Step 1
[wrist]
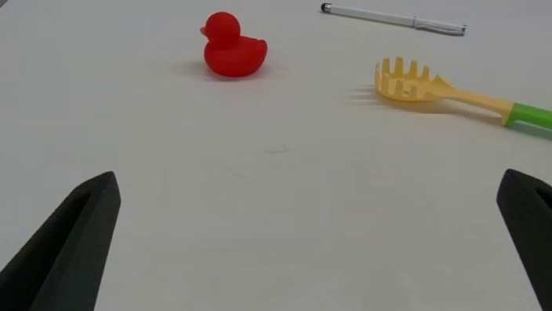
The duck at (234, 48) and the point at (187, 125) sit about 3.3 in from each other.
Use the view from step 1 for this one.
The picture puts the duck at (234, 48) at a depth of 15.8 in.
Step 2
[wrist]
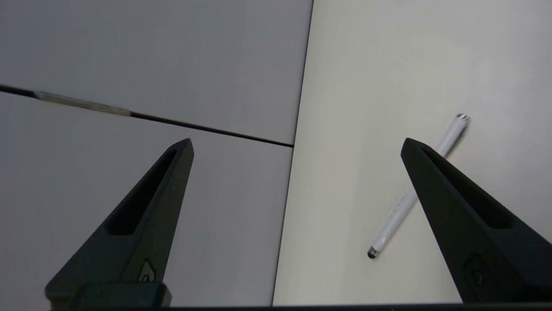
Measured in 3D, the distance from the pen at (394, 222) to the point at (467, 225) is 6.9 in.
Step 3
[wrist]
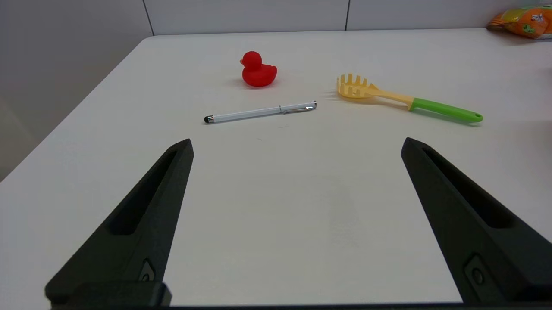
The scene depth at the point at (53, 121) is 27.9 in.
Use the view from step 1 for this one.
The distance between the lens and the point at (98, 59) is 17.2 in.
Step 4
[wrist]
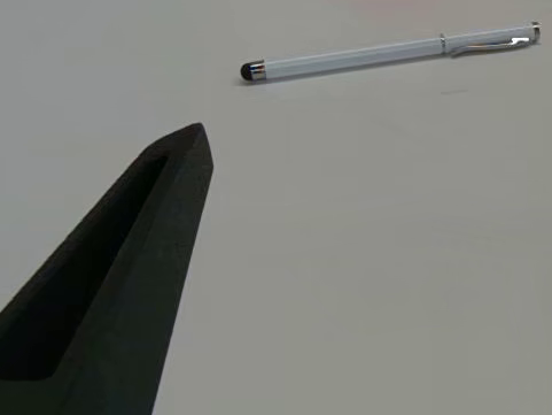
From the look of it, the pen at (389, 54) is 13.3 in from the camera.
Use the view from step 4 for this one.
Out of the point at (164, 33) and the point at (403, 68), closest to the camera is the point at (403, 68).
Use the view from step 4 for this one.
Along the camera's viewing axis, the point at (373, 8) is 14.8 in out.
